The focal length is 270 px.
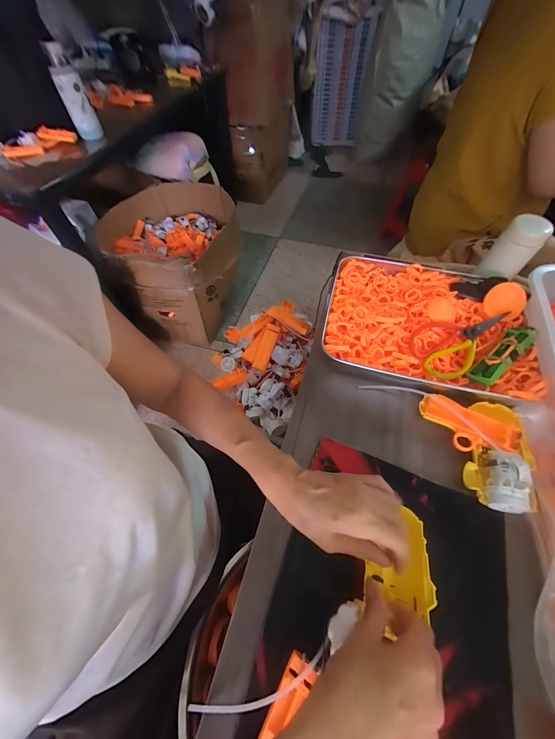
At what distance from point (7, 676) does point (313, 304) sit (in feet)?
5.07

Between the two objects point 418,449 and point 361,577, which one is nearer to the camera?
point 361,577

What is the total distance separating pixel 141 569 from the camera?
0.830 ft

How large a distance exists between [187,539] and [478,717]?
319 millimetres

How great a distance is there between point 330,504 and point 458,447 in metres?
0.21

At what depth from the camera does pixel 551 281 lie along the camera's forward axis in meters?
0.46

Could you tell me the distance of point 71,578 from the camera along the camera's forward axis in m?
0.18

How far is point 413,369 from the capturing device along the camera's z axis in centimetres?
39.2

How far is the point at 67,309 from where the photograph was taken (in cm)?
19.7

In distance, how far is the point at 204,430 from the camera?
0.33m

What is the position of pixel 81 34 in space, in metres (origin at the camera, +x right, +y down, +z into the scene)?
(-1.104, -1.891, 1.533)

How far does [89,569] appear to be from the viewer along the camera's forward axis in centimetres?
19.2

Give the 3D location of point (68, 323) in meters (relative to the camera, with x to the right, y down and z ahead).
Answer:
(-0.151, -0.034, 0.197)

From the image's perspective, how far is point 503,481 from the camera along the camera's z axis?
311 mm

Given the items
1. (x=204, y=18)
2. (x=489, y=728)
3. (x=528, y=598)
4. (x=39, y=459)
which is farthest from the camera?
(x=204, y=18)

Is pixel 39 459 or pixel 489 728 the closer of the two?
pixel 39 459

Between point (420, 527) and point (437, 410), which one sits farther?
point (437, 410)

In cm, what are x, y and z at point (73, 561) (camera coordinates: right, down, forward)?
(-13.7, 12.9, 18.2)

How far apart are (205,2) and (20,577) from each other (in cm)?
207.4

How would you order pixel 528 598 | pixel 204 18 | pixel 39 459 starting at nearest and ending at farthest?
pixel 39 459
pixel 528 598
pixel 204 18

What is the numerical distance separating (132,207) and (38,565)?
148.4 cm

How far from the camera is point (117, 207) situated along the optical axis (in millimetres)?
1216

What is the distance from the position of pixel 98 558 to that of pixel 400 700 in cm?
22.5
